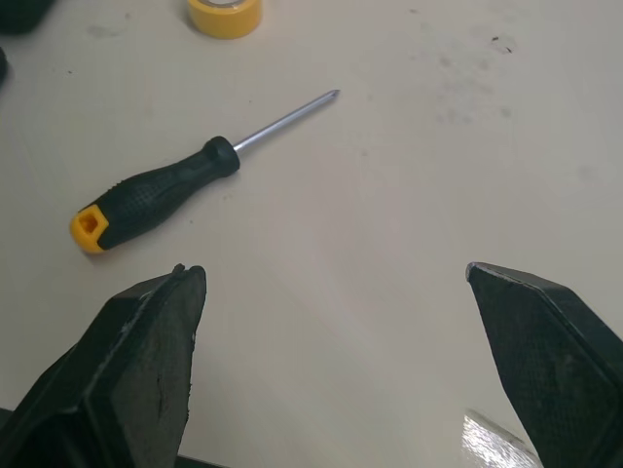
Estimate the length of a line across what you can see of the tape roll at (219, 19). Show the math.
Real size ≈ 3.9 cm
Edge pixels: (192, 19), (260, 19)
Size in pixels = 260 - 192 = 68 px
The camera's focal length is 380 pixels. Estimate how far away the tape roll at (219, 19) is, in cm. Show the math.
Distance from the camera = focal length · real size / size in pixels = 380 · 3.9 / 68 = 21.8 cm
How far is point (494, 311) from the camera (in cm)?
8.7
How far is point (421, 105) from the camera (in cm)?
21.9
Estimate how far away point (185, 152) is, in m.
0.197
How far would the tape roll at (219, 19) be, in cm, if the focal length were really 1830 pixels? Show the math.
Distance from the camera = focal length · real size / size in pixels = 1830 · 3.9 / 68 = 105.0 cm
